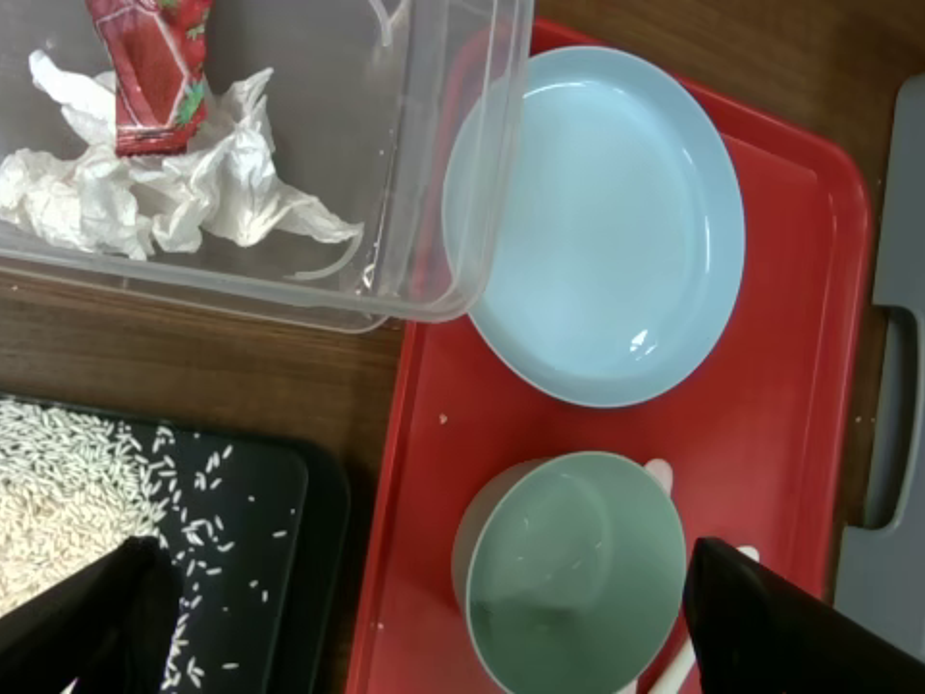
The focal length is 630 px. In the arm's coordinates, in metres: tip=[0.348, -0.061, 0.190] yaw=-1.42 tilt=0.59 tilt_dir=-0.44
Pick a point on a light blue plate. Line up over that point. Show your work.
Light blue plate: at (600, 311)
Where the gripper would land: (276, 431)
Gap right in the image: about 0.171 m
Gap up in the image: about 0.060 m
Image right, in the arm's axes = (cos(yaw), sin(yaw)) = (cos(-1.42), sin(-1.42)) = (0.150, -0.989)
Image up, in the arm's axes = (-sin(yaw), cos(yaw)) = (0.989, 0.150)
Move = gap right * image right + gap up * image up = 0.171 * (0.150, -0.989) + 0.060 * (0.989, 0.150) = (0.085, -0.160) m
Goal = tip + move = (0.348, -0.061) + (0.085, -0.160) = (0.433, -0.221) m
Distance to move = sqrt(0.085^2 + (-0.160)^2) = 0.181 m
Lined up before moving (within 0.02 m)? 0.181 >= 0.02, so no
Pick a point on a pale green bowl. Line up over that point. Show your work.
Pale green bowl: at (571, 560)
Where the gripper would land: (276, 431)
Gap right in the image: about 0.155 m
Gap up in the image: about -0.073 m
Image right, in the arm's axes = (cos(yaw), sin(yaw)) = (cos(-1.42), sin(-1.42)) = (0.150, -0.989)
Image up, in the arm's axes = (-sin(yaw), cos(yaw)) = (0.989, 0.150)
Move = gap right * image right + gap up * image up = 0.155 * (0.150, -0.989) + (-0.073) * (0.989, 0.150) = (-0.049, -0.164) m
Goal = tip + move = (0.348, -0.061) + (-0.049, -0.164) = (0.299, -0.225) m
Distance to move = sqrt((-0.049)^2 + (-0.164)^2) = 0.171 m
Lined up before moving (within 0.02 m)? 0.171 >= 0.02, so no
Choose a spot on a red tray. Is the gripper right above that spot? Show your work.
Red tray: at (742, 430)
Where the gripper would land: (276, 431)
Gap right in the image: about 0.279 m
Gap up in the image: about -0.008 m
Image right, in the arm's axes = (cos(yaw), sin(yaw)) = (cos(-1.42), sin(-1.42)) = (0.150, -0.989)
Image up, in the arm's axes = (-sin(yaw), cos(yaw)) = (0.989, 0.150)
Move = gap right * image right + gap up * image up = 0.279 * (0.150, -0.989) + (-0.008) * (0.989, 0.150) = (0.034, -0.277) m
Goal = tip + move = (0.348, -0.061) + (0.034, -0.277) = (0.382, -0.338) m
Distance to move = sqrt(0.034^2 + (-0.277)^2) = 0.279 m
Lined up (within 0.02 m)? 0.279 >= 0.02, so no
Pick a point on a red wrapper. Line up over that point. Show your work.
Red wrapper: at (151, 29)
Where the gripper would land: (276, 431)
Gap right in the image: about -0.053 m
Gap up in the image: about 0.152 m
Image right, in the arm's axes = (cos(yaw), sin(yaw)) = (cos(-1.42), sin(-1.42)) = (0.150, -0.989)
Image up, in the arm's axes = (-sin(yaw), cos(yaw)) = (0.989, 0.150)
Move = gap right * image right + gap up * image up = -0.053 * (0.150, -0.989) + 0.152 * (0.989, 0.150) = (0.142, 0.075) m
Goal = tip + move = (0.348, -0.061) + (0.142, 0.075) = (0.490, 0.014) m
Distance to move = sqrt(0.142^2 + 0.075^2) = 0.161 m
Lined up before moving (within 0.02 m)? 0.161 >= 0.02, so no
